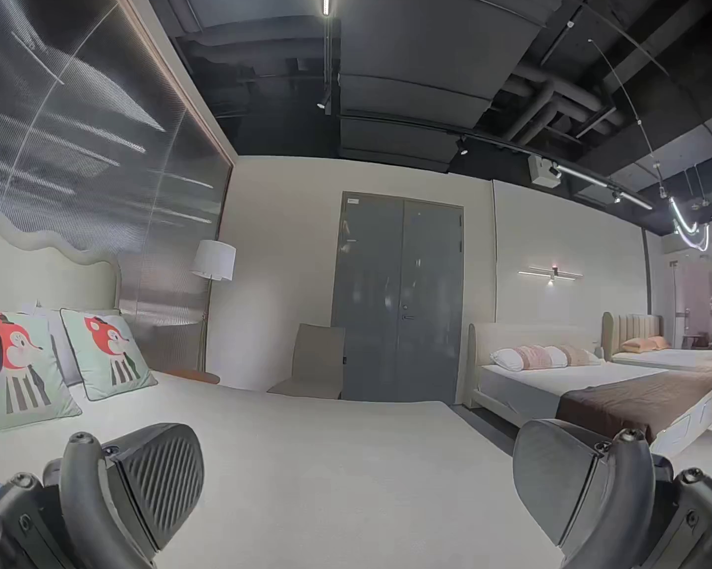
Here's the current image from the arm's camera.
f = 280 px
<question>Depth to the point at (205, 62), please.
(a) 11.22 metres
(b) 24.14 metres
(c) 2.43 metres
(d) 5.22 metres</question>
<answer>c</answer>
<question>How far is the point at (439, 318) from where the picture was taken?
(a) 6.63 metres
(b) 0.63 metres
(c) 1.38 metres
(d) 3.03 metres</question>
<answer>d</answer>
<question>What is the depth value of the point at (397, 336)?
(a) 1.56 metres
(b) 2.98 metres</question>
<answer>b</answer>
